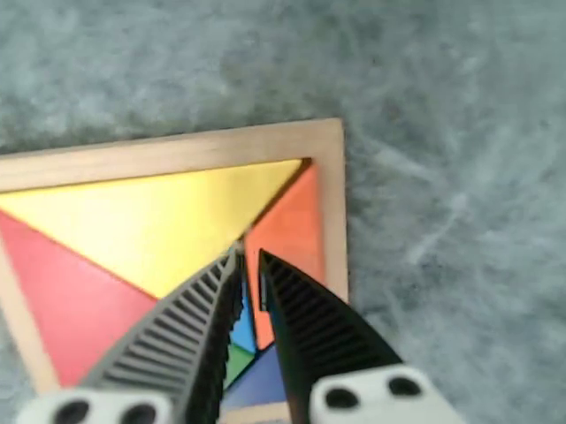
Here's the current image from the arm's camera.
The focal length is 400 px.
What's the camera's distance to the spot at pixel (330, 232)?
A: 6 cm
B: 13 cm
B: 13 cm
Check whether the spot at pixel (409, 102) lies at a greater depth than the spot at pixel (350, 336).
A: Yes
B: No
A: Yes
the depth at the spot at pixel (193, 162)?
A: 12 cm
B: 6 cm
A: 12 cm
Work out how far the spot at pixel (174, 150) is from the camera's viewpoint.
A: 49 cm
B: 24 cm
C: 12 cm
C: 12 cm
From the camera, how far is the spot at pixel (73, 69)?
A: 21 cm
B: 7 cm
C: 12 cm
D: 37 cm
C: 12 cm
